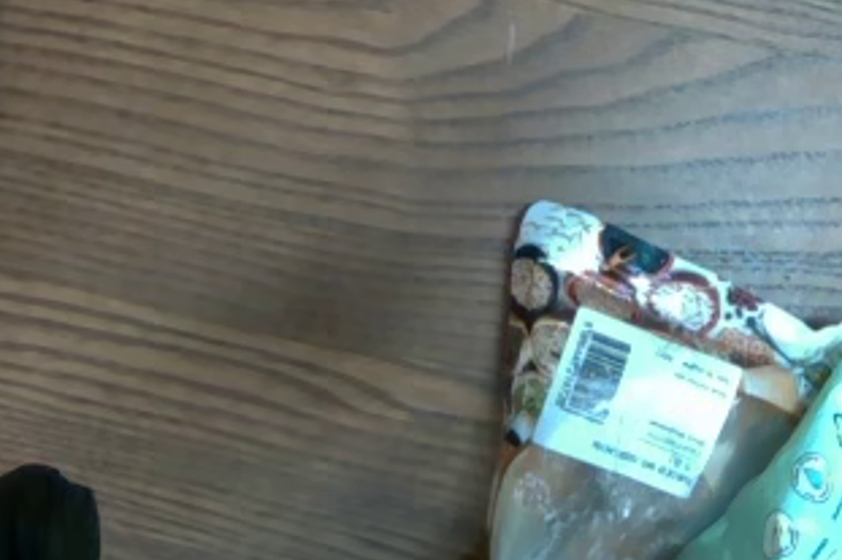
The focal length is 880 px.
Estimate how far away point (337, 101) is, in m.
0.282
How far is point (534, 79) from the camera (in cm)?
28.0
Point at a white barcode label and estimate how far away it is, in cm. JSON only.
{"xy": [643, 393], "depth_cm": 24.0}
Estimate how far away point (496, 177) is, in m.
0.278
